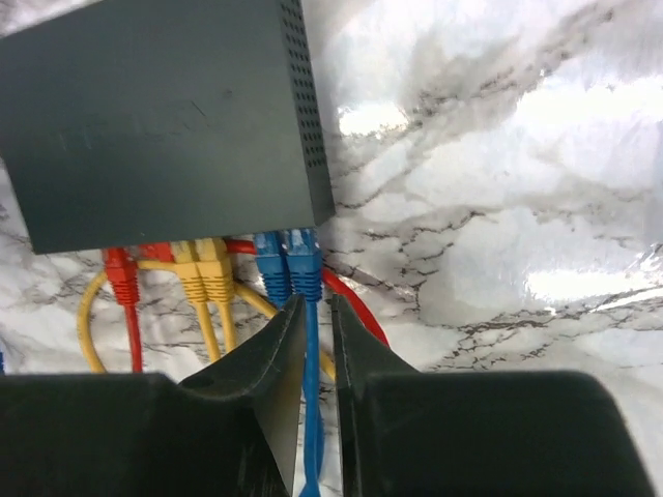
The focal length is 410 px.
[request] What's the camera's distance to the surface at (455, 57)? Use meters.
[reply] 0.146 m
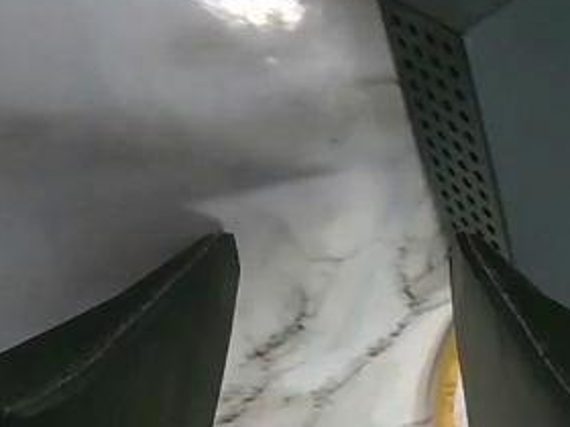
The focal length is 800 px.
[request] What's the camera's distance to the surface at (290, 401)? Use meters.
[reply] 0.195 m
